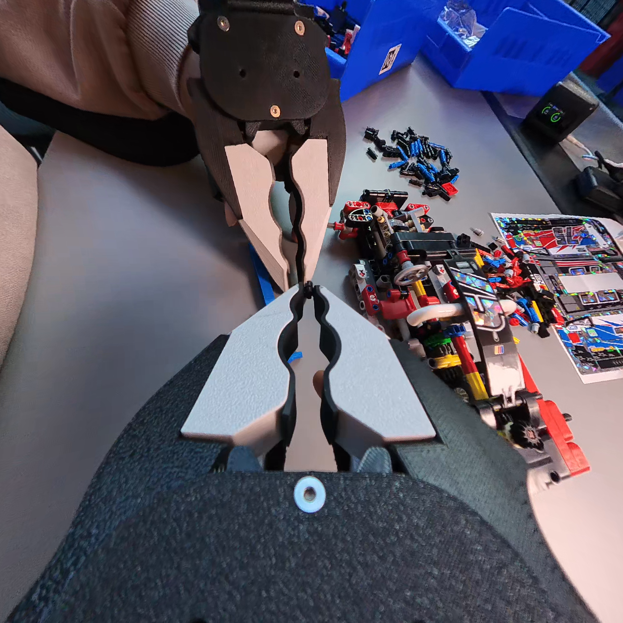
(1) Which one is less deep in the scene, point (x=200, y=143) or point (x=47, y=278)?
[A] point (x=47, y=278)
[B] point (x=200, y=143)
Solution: B
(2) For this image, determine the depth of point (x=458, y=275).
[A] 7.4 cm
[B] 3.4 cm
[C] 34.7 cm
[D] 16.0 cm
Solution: D
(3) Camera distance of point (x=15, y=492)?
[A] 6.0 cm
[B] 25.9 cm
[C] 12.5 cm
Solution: C
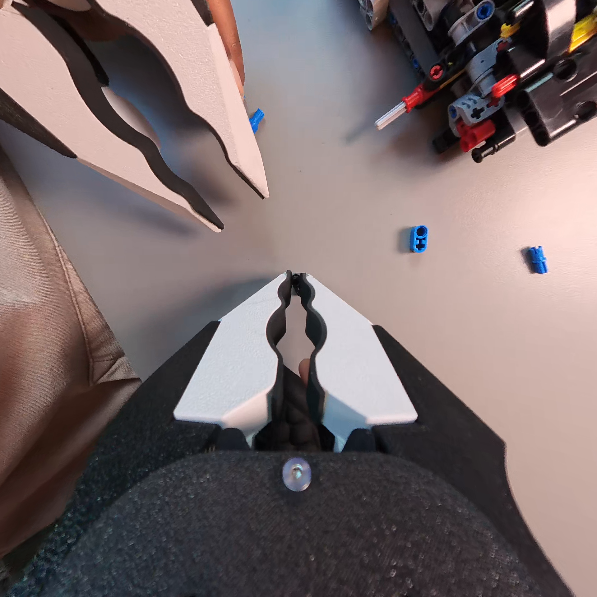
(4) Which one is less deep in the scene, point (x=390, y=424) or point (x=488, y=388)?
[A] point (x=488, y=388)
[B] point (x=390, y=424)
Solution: B
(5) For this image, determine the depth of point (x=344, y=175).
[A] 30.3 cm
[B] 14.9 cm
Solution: B
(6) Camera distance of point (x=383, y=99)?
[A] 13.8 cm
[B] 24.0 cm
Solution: A
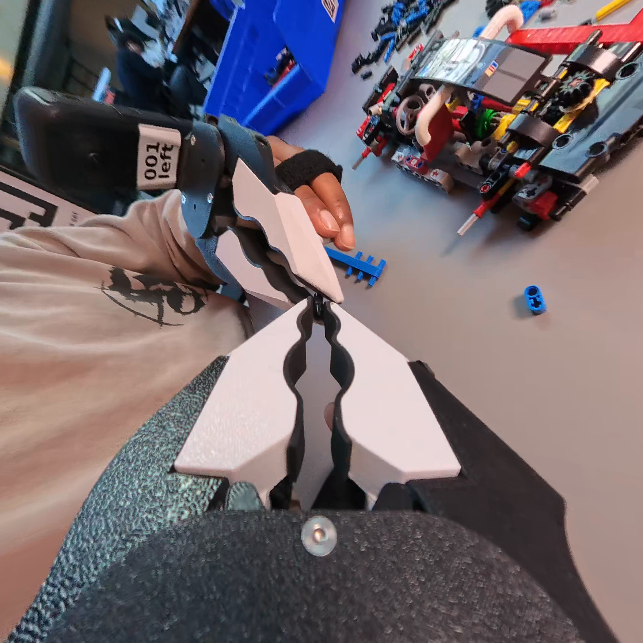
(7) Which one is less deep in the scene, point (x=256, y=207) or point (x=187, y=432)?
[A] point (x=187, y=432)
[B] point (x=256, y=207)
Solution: A
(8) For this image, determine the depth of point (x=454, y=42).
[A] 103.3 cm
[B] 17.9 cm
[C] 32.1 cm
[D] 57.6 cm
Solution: B
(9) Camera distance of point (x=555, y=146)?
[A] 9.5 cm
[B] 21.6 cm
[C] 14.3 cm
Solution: C
